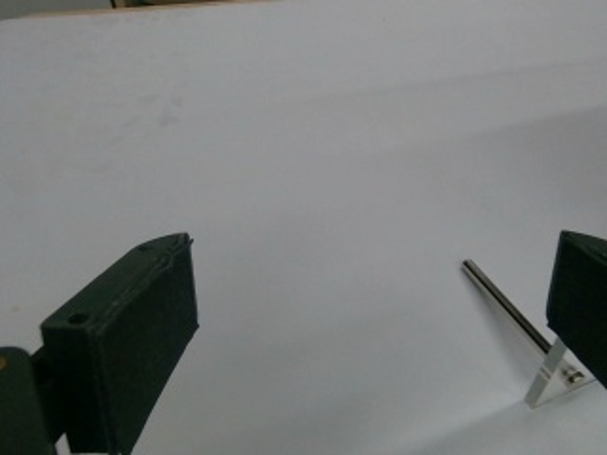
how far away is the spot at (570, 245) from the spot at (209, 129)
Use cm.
23.6cm
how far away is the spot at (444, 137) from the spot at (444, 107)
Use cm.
4.0cm
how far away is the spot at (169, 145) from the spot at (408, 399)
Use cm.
20.2cm
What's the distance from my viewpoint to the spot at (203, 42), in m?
0.361m
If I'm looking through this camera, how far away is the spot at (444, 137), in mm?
278mm
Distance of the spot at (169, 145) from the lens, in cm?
26.3cm
